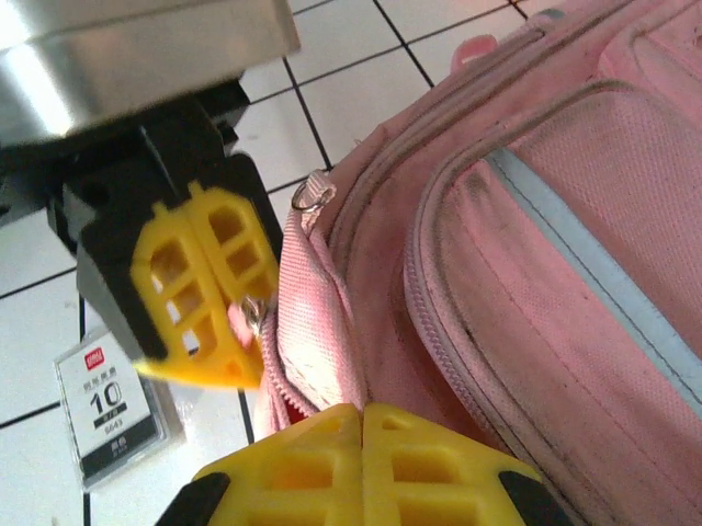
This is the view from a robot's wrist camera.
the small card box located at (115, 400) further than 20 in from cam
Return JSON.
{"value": false}
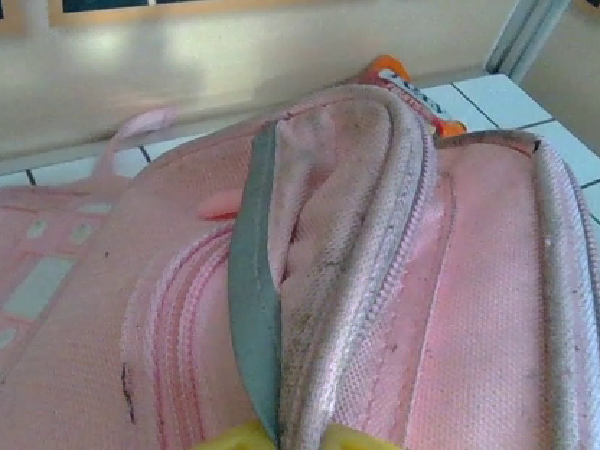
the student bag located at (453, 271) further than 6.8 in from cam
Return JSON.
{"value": false}
